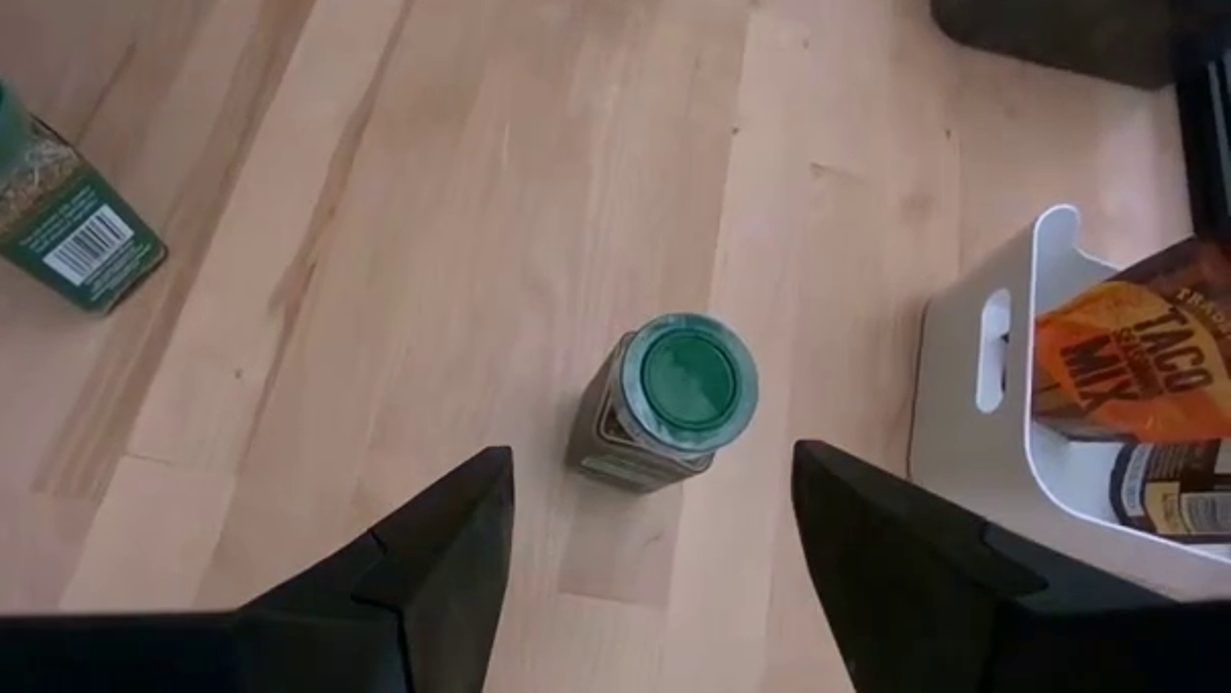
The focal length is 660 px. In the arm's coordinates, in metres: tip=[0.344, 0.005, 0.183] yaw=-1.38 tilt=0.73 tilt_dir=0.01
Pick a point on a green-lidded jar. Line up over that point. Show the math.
Green-lidded jar: at (15, 188)
Going straight down, the gripper lands at: (537, 551)
Gap right in the picture ≈ -0.178 m
Gap up in the picture ≈ 0.103 m
Picture right, in the arm's axes = (cos(yaw), sin(yaw)) = (cos(-1.38), sin(-1.38)) = (0.190, -0.982)
Picture up, in the arm's axes = (-sin(yaw), cos(yaw)) = (0.982, 0.190)
Move = gap right · picture right + gap up · picture up = -0.178 · (0.190, -0.982) + 0.103 · (0.982, 0.190) = (0.067, 0.194) m
Goal = tip + move = (0.344, 0.005) + (0.067, 0.194) = (0.411, 0.199) m
Distance to move = √(0.067² + 0.194²) = 0.205 m
Already lined up (within 0.02 m)? 0.205 ≥ 0.02, so no
